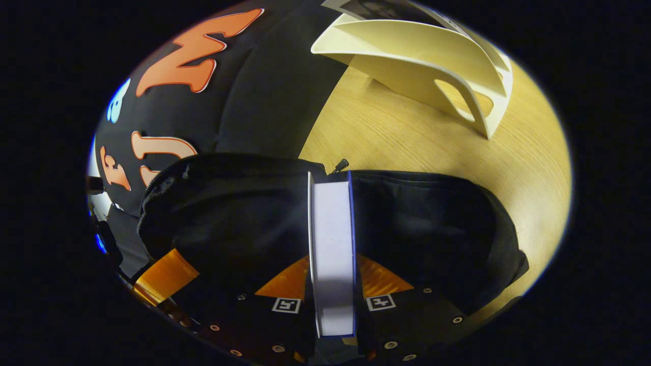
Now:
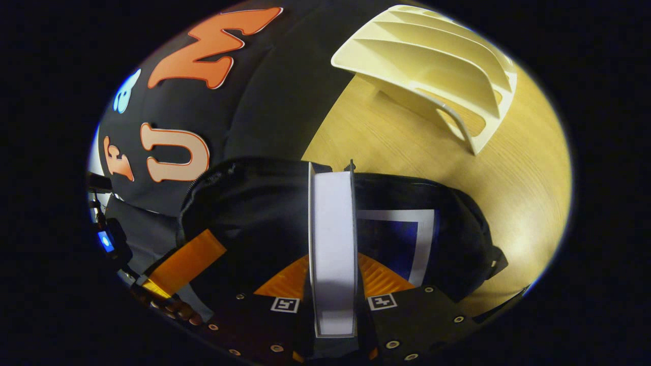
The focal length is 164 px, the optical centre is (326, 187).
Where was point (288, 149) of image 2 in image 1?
[282, 150]
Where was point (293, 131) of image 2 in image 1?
[284, 132]
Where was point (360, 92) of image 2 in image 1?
[352, 86]
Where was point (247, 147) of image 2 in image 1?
[238, 151]
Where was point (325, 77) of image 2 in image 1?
[314, 74]
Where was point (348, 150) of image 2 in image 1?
[343, 146]
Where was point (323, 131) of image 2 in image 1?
[317, 130]
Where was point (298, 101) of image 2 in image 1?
[287, 99]
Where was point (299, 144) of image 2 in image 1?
[293, 145]
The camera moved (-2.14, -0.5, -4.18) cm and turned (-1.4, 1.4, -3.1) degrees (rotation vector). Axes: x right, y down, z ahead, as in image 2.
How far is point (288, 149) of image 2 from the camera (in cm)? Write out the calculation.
In image 1: (282, 150)
Lens distortion: too large to triangulate
Estimated depth ~ 60.1 cm
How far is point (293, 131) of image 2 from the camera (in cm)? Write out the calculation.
In image 1: (284, 132)
Lens distortion: too large to triangulate
Estimated depth ~ 53.9 cm
